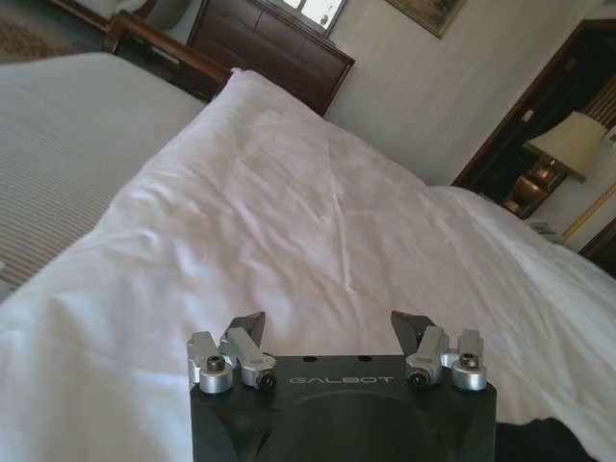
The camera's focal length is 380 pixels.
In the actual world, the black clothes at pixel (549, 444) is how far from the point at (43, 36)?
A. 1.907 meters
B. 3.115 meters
B
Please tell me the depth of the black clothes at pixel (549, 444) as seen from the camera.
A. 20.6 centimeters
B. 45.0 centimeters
B
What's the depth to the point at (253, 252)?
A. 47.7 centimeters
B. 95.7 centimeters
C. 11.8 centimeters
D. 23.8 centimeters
A
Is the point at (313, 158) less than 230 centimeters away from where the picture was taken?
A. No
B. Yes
B
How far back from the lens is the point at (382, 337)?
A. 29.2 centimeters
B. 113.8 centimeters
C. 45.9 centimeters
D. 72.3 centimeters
C
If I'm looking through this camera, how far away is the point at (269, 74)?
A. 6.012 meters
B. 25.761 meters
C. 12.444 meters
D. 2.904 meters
D
